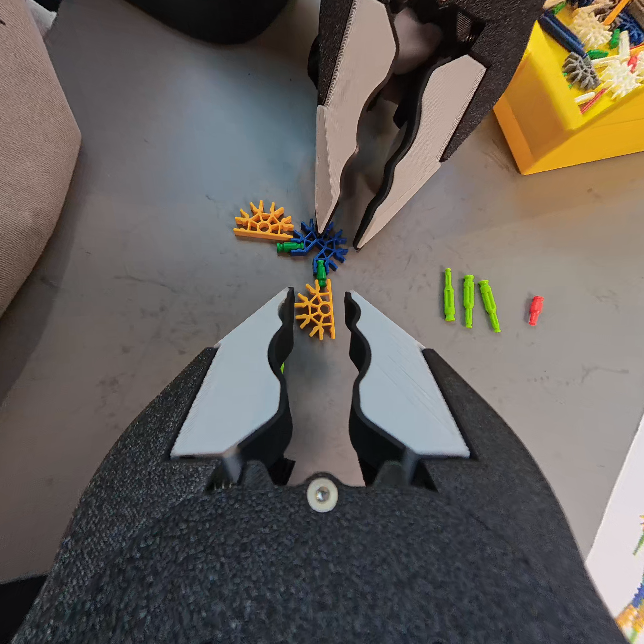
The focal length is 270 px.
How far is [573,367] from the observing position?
19.3 cm

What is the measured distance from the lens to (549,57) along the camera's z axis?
0.563 ft

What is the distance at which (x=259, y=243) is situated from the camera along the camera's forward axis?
0.581 feet

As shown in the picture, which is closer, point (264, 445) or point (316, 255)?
point (264, 445)

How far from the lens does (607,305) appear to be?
206 millimetres

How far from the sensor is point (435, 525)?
1.88 inches

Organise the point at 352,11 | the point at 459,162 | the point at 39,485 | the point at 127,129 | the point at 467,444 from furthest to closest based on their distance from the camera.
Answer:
the point at 459,162 → the point at 127,129 → the point at 39,485 → the point at 352,11 → the point at 467,444

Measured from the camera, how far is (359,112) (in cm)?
13.4

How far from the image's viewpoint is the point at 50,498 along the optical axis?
137 mm

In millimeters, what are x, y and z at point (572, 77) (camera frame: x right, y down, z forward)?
(217, -212, 235)

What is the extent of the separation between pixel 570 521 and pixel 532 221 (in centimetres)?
20.9

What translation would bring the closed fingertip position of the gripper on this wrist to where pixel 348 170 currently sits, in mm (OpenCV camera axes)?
(19, -96, 43)

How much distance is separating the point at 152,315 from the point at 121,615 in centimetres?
14.8

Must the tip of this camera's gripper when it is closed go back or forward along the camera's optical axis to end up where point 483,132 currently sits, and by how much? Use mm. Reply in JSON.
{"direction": "forward", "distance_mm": 67}

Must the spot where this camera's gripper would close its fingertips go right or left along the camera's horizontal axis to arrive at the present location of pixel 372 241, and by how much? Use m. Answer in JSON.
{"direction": "right", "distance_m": 0.036}

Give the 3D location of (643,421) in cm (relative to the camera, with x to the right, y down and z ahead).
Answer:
(22.9, 7.1, 19.2)

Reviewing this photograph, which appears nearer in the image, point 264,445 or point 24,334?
point 264,445

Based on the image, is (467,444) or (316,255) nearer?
(467,444)

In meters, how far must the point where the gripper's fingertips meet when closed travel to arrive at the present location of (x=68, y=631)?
0.133

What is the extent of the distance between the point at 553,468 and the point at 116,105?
37.5 centimetres

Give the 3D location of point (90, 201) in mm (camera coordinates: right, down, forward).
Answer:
(-143, -74, 166)

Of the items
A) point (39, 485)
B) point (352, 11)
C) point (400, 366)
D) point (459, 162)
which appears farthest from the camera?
point (459, 162)

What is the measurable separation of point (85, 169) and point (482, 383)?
0.290m

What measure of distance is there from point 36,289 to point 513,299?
0.304 m

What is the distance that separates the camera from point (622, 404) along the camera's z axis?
0.193 meters

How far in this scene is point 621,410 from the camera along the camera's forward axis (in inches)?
7.55

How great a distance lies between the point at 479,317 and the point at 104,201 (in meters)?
0.257
